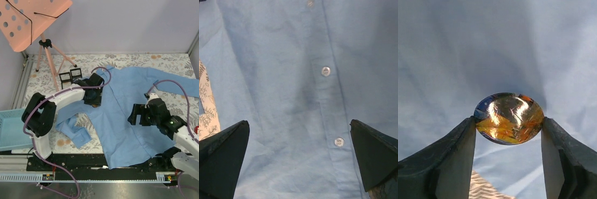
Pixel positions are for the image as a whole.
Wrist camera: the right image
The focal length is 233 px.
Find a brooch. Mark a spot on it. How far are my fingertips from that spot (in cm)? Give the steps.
Where the fingertips would meet: pixel (511, 124), depth ≈ 14.9 cm
Brooch: pixel (508, 114), depth ≈ 13.8 cm
Forward = object depth − fingertip depth = 13.8 − 14.9 = -1.1 cm
Right of the fingertips ≈ -0.1 cm
Down from the fingertips ≈ -0.7 cm
Total distance = √(forward² + right² + down²) = √((-1.1)² + (-0.1)² + (-0.7)²) = 1.3 cm
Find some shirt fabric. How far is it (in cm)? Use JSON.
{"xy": [586, 43], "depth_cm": 16.1}
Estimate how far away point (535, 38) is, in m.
0.158
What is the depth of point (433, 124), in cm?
17.6
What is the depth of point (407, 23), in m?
0.142
